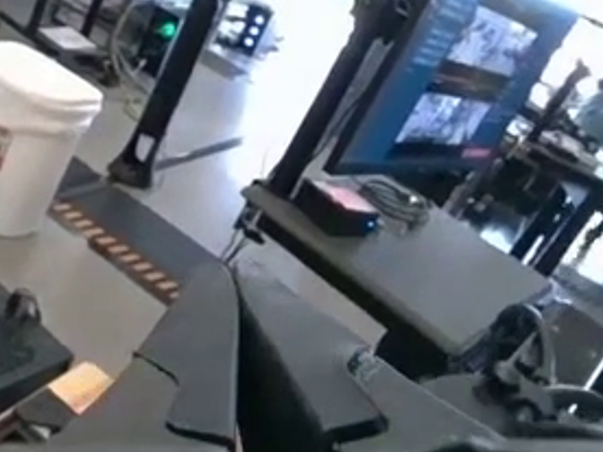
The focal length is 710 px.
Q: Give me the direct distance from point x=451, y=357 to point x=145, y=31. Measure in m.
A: Roughly 3.87 meters
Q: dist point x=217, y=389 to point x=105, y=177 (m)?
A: Roughly 3.26 meters
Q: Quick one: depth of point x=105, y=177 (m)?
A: Roughly 3.19 meters
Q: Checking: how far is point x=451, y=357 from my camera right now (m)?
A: Roughly 1.12 meters
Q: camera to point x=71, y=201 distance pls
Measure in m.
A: Roughly 2.84 meters
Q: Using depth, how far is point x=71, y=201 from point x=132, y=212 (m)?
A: Roughly 0.29 meters
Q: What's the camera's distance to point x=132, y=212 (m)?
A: Roughly 3.02 meters
